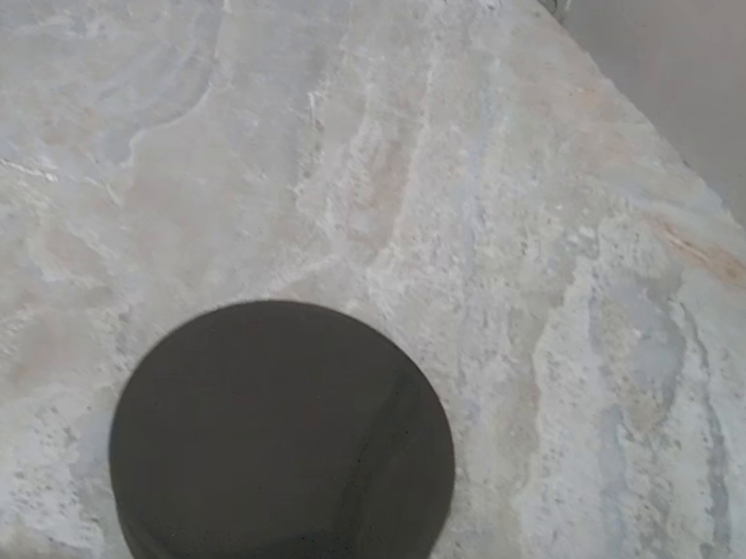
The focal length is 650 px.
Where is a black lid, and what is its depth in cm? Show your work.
Location: (282, 443)
Opposite edges: (120, 398), (432, 543)
Apparent span = √((432 - 120)² + (543 - 398)²) = 344 px
Real span ≈ 8.3 cm
Depth = focal length · real span / apparent span = 650 · 8.3 / 344 = 15.7 cm
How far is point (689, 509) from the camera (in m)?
0.178
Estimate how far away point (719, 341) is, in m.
0.221
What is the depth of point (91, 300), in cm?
20.8
